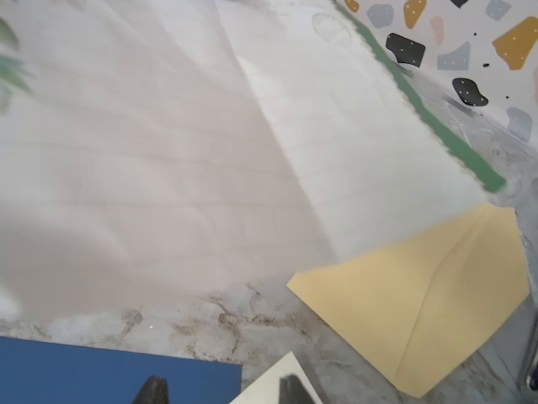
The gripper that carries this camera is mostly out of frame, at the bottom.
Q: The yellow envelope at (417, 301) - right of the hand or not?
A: yes
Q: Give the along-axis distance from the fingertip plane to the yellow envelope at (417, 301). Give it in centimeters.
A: Still 16.8 centimeters.
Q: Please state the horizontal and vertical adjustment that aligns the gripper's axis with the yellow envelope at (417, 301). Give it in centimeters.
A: Move the gripper 16.8 centimeters to the right and 11.9 centimeters down.
